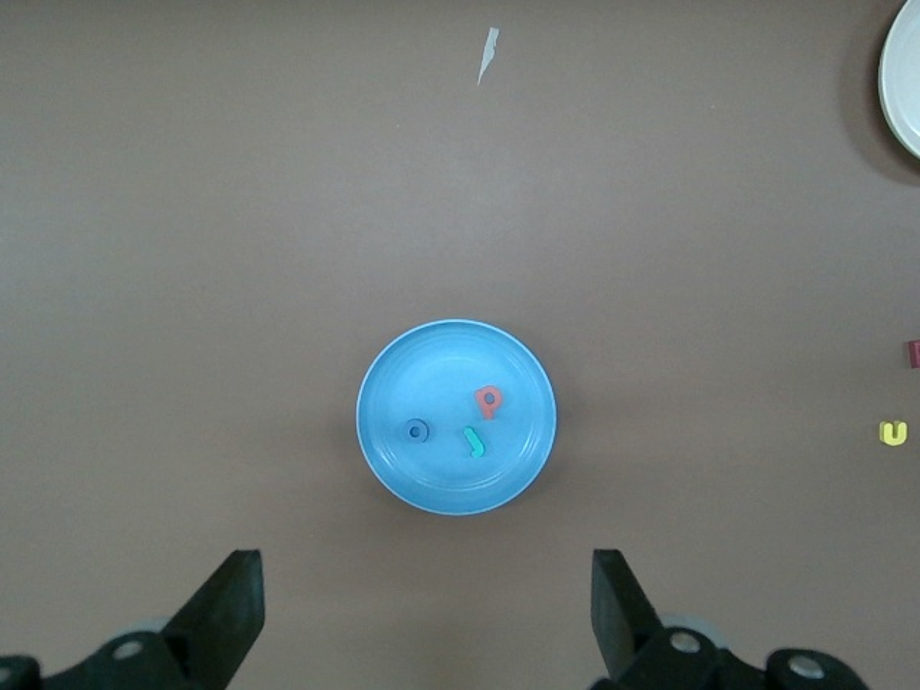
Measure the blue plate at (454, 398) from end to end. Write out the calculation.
Physical span ~ 19.7 cm
Endpoints: (357, 417), (555, 417)
Apparent span = 555 - 357 = 198 px
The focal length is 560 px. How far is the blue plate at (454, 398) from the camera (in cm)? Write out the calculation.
Distance = focal length * physical span / apparent span = 560 * 19.7 / 198 = 55.7 cm
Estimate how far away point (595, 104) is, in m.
0.541
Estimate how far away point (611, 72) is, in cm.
53.8
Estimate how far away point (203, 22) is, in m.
0.534
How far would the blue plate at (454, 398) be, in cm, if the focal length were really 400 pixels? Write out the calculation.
Distance = focal length * physical span / apparent span = 400 * 19.7 / 198 = 39.8 cm
